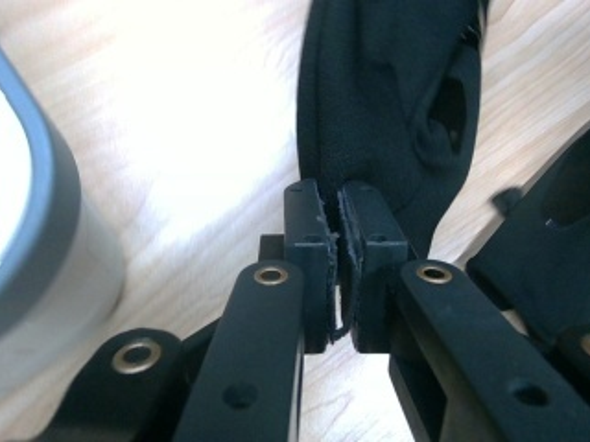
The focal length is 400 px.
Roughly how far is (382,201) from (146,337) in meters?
0.06

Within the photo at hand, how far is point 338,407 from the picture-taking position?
6.20 inches

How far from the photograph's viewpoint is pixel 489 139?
0.682 ft

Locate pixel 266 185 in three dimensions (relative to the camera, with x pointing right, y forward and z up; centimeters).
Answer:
(-1.3, 18.4, 1.7)

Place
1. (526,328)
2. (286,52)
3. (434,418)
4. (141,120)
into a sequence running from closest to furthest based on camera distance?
(434,418) → (526,328) → (141,120) → (286,52)

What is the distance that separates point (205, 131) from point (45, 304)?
107 mm

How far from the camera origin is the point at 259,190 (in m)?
0.18

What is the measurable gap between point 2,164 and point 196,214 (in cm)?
8.5

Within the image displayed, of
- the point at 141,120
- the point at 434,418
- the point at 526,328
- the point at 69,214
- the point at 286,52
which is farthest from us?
the point at 286,52

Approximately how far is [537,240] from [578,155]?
2.21 inches

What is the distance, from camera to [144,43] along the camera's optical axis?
0.20m

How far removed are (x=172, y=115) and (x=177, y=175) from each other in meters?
0.03

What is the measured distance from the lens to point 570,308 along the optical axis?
16.8cm

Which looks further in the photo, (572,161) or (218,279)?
(572,161)

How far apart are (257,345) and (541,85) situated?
241 mm

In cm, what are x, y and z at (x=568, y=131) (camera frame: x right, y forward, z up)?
(15.1, 21.6, 4.9)

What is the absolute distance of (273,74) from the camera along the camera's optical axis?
0.670 feet

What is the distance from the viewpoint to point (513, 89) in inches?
8.72

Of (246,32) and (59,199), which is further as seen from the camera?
(246,32)

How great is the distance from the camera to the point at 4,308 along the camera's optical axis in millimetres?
79

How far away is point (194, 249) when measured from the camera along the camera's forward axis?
0.17m

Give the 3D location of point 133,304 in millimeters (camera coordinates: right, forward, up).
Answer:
(-65, 160, -34)

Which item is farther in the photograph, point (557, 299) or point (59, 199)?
point (557, 299)
